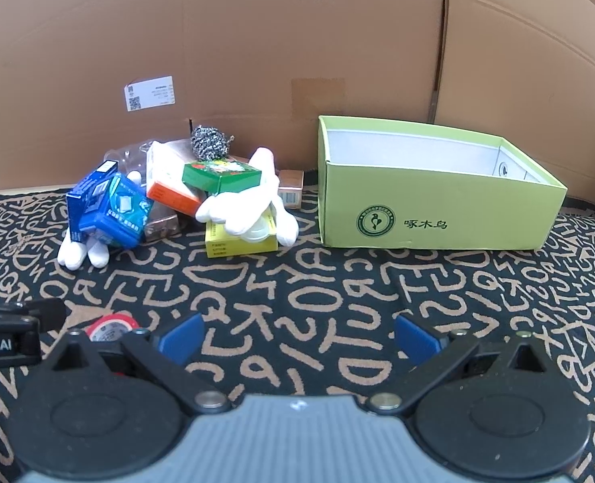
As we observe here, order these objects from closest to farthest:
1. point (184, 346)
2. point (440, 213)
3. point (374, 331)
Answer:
1. point (184, 346)
2. point (374, 331)
3. point (440, 213)

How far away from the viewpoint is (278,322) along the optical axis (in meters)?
0.208

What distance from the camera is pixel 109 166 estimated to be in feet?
0.966

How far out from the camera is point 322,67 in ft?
1.076

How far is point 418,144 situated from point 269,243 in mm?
241

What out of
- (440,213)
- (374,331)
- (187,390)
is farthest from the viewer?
(440,213)

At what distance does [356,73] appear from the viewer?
331 mm

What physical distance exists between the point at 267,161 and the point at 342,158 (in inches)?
3.84

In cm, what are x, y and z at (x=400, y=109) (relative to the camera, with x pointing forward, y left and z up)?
(35.7, -13.9, 17.8)

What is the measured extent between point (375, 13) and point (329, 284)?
0.327 meters

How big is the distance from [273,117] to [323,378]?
318 millimetres

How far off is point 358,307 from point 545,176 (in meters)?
0.269

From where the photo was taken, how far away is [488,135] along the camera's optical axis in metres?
0.338

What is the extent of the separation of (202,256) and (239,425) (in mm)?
232

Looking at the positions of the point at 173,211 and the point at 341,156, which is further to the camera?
the point at 341,156

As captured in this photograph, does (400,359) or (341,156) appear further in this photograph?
(341,156)

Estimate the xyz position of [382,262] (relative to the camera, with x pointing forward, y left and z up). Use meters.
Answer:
(0.265, -0.077, -0.020)

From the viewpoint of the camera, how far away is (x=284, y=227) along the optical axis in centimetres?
24.4

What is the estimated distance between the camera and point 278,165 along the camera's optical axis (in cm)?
40.5

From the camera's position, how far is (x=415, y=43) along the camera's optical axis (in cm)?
30.1

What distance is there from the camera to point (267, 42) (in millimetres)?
307

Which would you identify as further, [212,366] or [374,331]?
[374,331]

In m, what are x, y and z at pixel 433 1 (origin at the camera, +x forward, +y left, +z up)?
(0.259, -0.175, 0.309)
